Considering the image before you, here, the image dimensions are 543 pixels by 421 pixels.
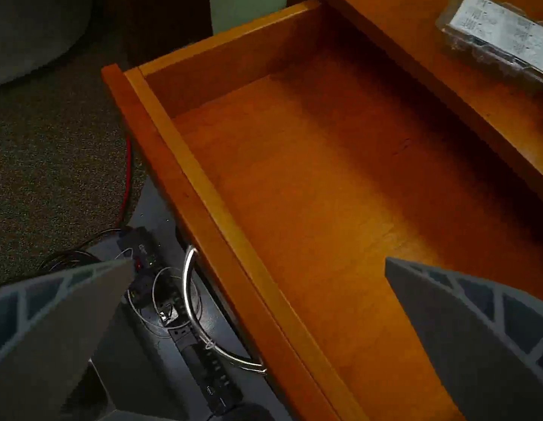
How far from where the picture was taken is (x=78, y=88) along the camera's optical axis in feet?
3.438

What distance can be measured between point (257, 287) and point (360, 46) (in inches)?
14.04

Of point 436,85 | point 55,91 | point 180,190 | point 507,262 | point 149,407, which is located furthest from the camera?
point 55,91

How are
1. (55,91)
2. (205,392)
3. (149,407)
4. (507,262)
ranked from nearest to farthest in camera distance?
(507,262)
(149,407)
(205,392)
(55,91)

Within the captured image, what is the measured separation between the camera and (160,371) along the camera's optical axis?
62.3 centimetres

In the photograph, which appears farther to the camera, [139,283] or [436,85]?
[139,283]

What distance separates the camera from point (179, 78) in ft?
1.135

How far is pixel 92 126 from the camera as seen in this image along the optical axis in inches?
39.00

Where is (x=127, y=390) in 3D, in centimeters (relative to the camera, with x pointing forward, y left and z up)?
(56.2, 22.2, -28.4)

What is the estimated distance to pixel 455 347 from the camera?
0.079 m

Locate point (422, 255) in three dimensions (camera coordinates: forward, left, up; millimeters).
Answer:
(338, -139, -43)

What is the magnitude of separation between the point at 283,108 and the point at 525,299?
0.357 meters

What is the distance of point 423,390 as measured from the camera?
29.0cm

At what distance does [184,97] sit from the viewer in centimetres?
37.1

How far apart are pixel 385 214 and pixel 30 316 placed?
1.065 feet

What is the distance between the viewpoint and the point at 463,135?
40.0 centimetres

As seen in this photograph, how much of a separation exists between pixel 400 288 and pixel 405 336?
0.234m

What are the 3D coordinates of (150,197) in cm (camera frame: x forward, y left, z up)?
(80.4, 26.9, 2.4)

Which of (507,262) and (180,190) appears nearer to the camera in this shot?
(180,190)

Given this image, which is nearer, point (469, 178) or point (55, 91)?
point (469, 178)

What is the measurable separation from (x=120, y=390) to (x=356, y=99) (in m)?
0.544

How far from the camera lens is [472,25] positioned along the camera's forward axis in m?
0.287

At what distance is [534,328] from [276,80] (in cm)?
39.4
